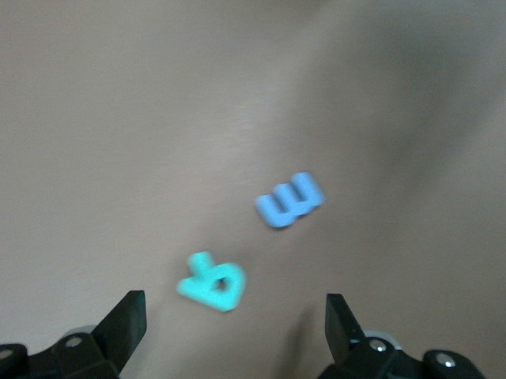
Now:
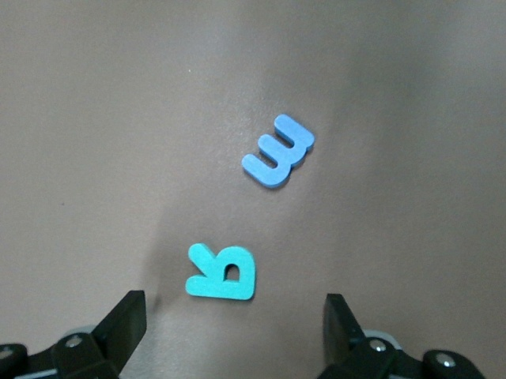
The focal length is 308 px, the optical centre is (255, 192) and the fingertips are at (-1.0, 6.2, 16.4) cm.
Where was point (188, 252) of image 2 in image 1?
[187, 259]
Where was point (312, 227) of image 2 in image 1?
[306, 259]
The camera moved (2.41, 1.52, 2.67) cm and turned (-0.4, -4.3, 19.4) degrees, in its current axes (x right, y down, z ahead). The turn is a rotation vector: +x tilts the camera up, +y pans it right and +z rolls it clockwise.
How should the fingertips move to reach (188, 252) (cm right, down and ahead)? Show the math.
Match in image 1: (187, 259)
Lens distortion: small
With the camera's turn undone = (187, 259) rotated by (0.4, 4.3, -19.4) degrees = (236, 271)
Shift in x = 236 - 188 = 48 px
Pixels from centre = 236 - 255 = -19 px
Depth = (focal length * move right - pixels from centre * move ahead) / shift = (308 * 2.41 - (-19) * 2.67) / 48 = (742.28 - (-50.73)) / 48 = 793.01 / 48 = 16.5 cm
Right of the camera = (x - centre x) * depth / focal length = (188 - 255) * 16.5 / 308 = -3.6 cm
Down from the camera = (y - centre y) * depth / focal length = (252 - 192) * 16.5 / 308 = 3.2 cm
Offset = (right, down, depth) - fingertips = (-3.6, 3.2, 16.5) - (-1.0, 6.2, 16.4) = (-2.6, -3.0, 0.1) cm
Would the fingertips close on that exact spot? no
